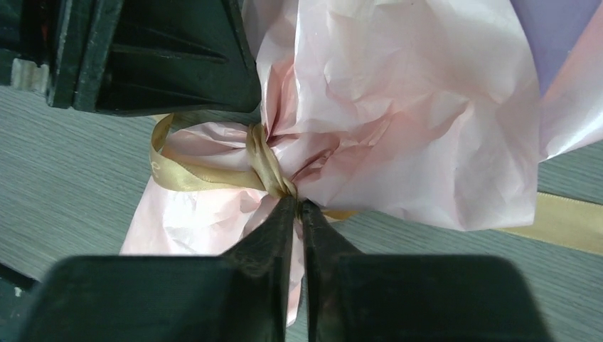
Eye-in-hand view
distance camera the surface at (146, 122)
21.3 centimetres.
Can you estimate how far the surface at (338, 54) is from the surface at (146, 122)?
15.3 centimetres.
Assess if the surface at (500, 187) is at a larger distance from the camera than the surface at (178, 244). (yes/no)
No.
Looking from the camera, how much further away is the surface at (326, 43) than the surface at (49, 290)?
9.3 centimetres.
Estimate depth: the surface at (338, 54).
12.6 centimetres.
